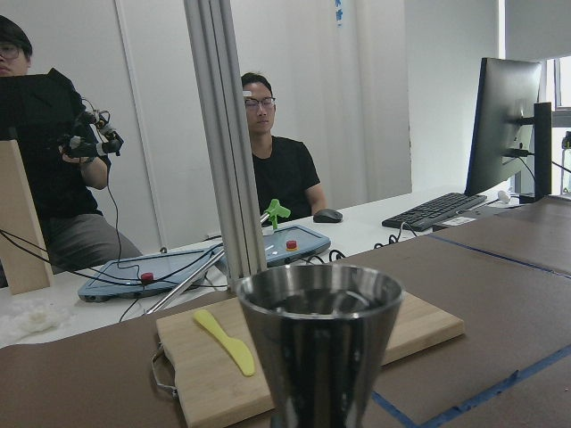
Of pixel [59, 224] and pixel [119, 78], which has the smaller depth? Pixel [59, 224].
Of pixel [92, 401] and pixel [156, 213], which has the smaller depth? Pixel [92, 401].
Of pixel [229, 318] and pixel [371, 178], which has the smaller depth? Pixel [229, 318].
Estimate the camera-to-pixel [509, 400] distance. 0.38 m.
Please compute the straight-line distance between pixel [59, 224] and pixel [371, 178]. 1.89 m.
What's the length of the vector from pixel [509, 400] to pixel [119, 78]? 2.41 m.
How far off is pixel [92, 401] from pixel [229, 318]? 0.18 m.
